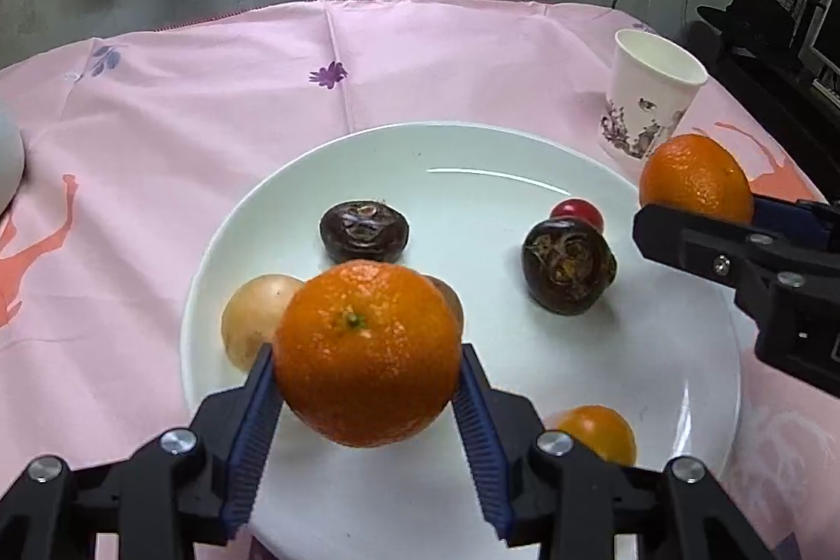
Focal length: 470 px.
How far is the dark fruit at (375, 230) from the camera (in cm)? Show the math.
Physical size ≈ 4.3 cm
Endpoints: (319, 232), (409, 230)
Apparent size = √((409 - 319)² + (232 - 230)²) = 90 px
Depth = focal length · physical size / apparent size = 470 · 4.3 / 90 = 22.5 cm
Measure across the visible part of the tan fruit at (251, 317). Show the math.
Physical size ≈ 4.0 cm
Endpoints: (228, 359), (276, 273)
Apparent size = √((276 - 228)² + (359 - 273)²) = 98 px
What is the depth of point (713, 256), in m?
0.101
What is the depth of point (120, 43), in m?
0.390
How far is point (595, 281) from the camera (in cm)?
19.9
